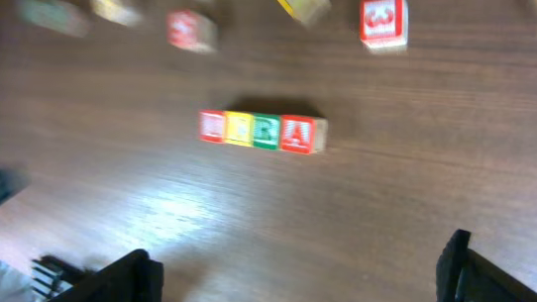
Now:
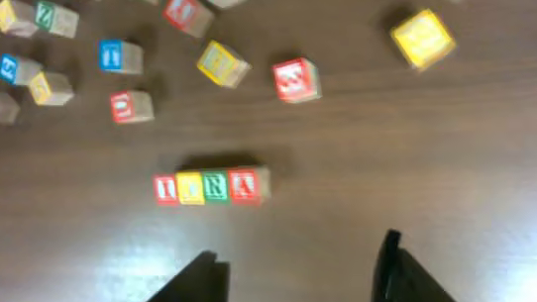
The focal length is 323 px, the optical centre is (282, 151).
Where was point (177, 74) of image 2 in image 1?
[248, 3]
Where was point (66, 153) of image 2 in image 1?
[121, 74]
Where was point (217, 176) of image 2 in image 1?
[269, 121]
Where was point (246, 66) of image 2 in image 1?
[325, 1]
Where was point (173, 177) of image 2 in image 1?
[222, 115]
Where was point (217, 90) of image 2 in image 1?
[289, 26]
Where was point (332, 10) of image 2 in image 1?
out of view
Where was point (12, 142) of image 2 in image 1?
[73, 55]
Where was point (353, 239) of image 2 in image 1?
[409, 217]
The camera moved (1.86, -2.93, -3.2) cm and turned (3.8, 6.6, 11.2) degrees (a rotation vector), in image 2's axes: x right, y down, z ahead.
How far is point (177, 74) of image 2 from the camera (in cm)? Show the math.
In image 1: (248, 3)
Lens distortion: small
Without the rotation = (248, 3) rotated by (-3.8, -6.6, -11.2) degrees = (185, 38)
Disparity in y = 38 − 74 = -36 px
Pixels from centre = 38 − 151 = -113 px
Depth = (focal length × move down − pixels from centre × move ahead) / disparity = (323 × (-2.93) − (-113) × (-3.2)) / (-36) = (-946.39 − 361.6) / (-36) = -1307.99 / (-36) = 36.3 cm
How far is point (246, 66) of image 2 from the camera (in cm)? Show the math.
In image 1: (325, 1)
Lens distortion: small
Without the rotation = (325, 1) rotated by (-3.8, -6.6, -11.2) degrees = (260, 25)
Disparity in y = 25 − 66 = -41 px
Pixels from centre = 25 − 151 = -126 px
Depth = (focal length × move down − pixels from centre × move ahead) / disparity = (323 × (-2.93) − (-126) × (-3.2)) / (-41) = (-946.39 − 403.2) / (-41) = -1349.59 / (-41) = 32.9 cm
